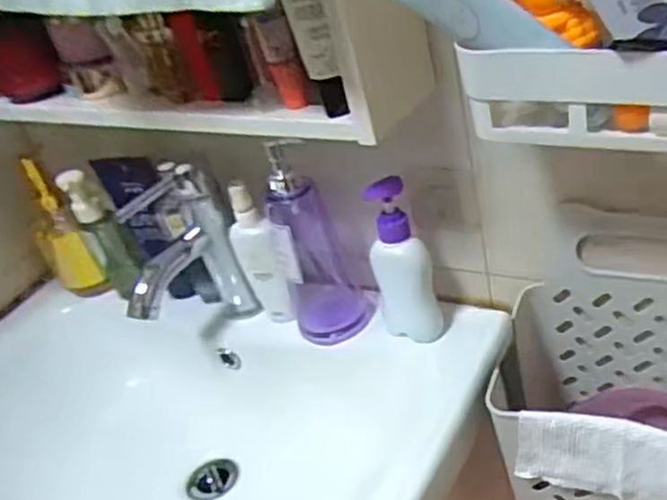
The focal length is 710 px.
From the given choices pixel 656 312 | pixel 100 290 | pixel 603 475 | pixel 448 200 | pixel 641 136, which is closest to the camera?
pixel 641 136

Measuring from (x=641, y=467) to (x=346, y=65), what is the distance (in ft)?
1.204

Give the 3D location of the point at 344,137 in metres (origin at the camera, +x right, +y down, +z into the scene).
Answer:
(0.012, -0.080, 0.539)

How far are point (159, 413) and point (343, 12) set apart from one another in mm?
542

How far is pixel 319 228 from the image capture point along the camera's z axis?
0.696m

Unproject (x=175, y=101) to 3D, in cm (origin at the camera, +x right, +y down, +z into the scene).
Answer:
(-12.1, -11.7, 63.3)

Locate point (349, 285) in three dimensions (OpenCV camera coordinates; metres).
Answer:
(0.020, 0.038, 0.728)

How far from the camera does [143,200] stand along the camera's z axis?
2.415ft

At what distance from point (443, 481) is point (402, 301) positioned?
0.177 meters

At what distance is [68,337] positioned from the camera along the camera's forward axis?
88.7cm

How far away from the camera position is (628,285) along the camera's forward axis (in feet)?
1.956

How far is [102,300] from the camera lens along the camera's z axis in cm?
91.5

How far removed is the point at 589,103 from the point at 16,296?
31.34 inches

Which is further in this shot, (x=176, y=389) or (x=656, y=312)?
(x=176, y=389)

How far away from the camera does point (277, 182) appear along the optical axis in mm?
657

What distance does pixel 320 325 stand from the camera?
745mm

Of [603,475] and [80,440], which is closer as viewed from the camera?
[603,475]

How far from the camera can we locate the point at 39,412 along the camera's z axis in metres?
0.840

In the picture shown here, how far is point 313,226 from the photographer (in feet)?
2.273

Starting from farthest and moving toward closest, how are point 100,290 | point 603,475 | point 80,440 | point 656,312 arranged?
1. point 100,290
2. point 80,440
3. point 656,312
4. point 603,475

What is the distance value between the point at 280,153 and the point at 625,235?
30.4cm

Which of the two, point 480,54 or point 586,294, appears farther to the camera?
point 586,294

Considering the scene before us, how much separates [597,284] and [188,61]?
385mm
